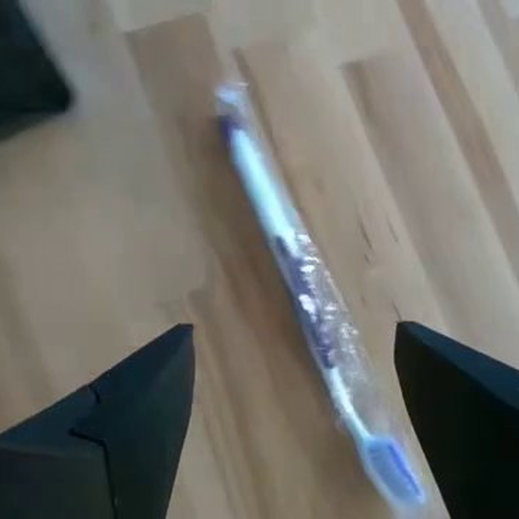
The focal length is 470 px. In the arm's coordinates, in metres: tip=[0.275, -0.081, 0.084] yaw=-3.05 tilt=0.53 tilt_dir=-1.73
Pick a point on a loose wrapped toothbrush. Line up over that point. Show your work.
Loose wrapped toothbrush: pixel (307, 303)
Where the gripper would land: (251, 334)
Gap right in the image: about 0.025 m
Gap up in the image: about 0.013 m
Image right, in the arm's axes = (cos(yaw), sin(yaw)) = (cos(-3.05), sin(-3.05)) = (-0.996, -0.091)
Image up, in the arm's axes = (-sin(yaw), cos(yaw)) = (0.091, -0.996)
Move = gap right * image right + gap up * image up = 0.025 * (-0.996, -0.091) + 0.013 * (0.091, -0.996) = (-0.024, -0.015) m
New position = tip + move = (0.275, -0.081) + (-0.024, -0.015) = (0.251, -0.096) m
Distance to move = sqrt((-0.024)^2 + (-0.015)^2) = 0.028 m
Lined up before moving (within 0.02 m)? 0.028 >= 0.02, so no
